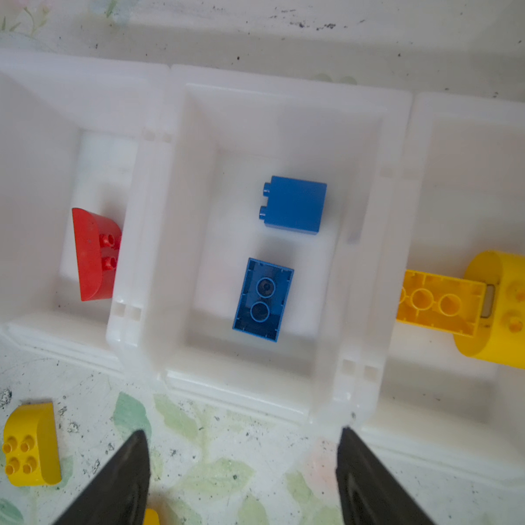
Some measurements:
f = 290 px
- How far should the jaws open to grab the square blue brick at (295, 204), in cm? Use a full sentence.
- The square blue brick at (295, 204) is roughly 3.9 centimetres across.
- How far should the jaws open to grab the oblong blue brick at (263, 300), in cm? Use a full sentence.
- The oblong blue brick at (263, 300) is roughly 3.2 centimetres across.
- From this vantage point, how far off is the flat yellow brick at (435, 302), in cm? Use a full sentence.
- The flat yellow brick at (435, 302) lies at roughly 18.3 centimetres from the camera.
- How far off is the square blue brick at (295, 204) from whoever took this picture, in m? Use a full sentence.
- Relative to the camera, the square blue brick at (295, 204) sits at a depth of 0.202 metres.
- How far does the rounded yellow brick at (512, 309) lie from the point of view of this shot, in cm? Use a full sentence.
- From the viewpoint of this photo, the rounded yellow brick at (512, 309) is 16.2 centimetres away.
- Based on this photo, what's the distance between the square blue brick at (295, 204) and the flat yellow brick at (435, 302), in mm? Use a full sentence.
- distance from the square blue brick at (295, 204) to the flat yellow brick at (435, 302) is roughly 106 millimetres
